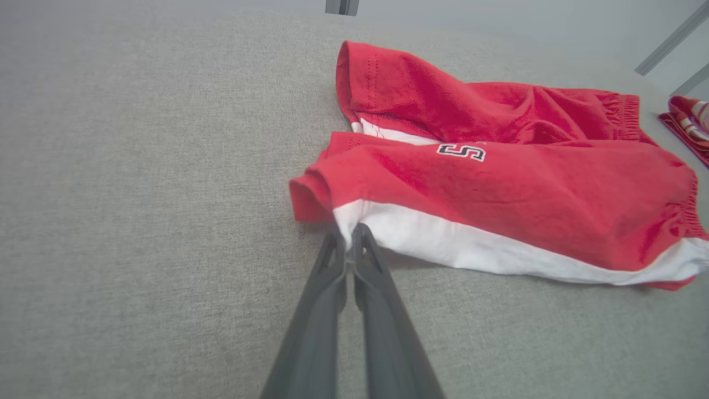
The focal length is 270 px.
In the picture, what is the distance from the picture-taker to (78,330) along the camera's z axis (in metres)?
0.111

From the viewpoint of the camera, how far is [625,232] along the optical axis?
0.153m

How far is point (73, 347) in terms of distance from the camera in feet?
0.353

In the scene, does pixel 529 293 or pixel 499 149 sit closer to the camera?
pixel 499 149

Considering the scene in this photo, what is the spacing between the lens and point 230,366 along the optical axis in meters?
0.116

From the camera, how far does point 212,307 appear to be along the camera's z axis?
12.6 cm

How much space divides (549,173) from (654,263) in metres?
0.100

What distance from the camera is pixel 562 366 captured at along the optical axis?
5.80 inches

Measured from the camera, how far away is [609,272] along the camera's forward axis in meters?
0.150

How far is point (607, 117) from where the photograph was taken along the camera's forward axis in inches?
9.01

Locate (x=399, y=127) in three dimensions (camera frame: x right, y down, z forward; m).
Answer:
(0.034, -0.047, 0.198)

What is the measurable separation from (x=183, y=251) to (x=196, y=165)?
5.3 centimetres

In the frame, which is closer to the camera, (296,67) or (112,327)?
(112,327)

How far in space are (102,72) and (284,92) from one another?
0.441ft

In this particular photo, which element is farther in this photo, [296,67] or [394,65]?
[296,67]

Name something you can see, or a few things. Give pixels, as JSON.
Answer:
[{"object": "white band", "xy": [443, 243]}]

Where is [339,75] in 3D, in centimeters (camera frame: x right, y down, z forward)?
(-0.9, -8.5, 19.7)

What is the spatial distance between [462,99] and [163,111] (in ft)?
0.656
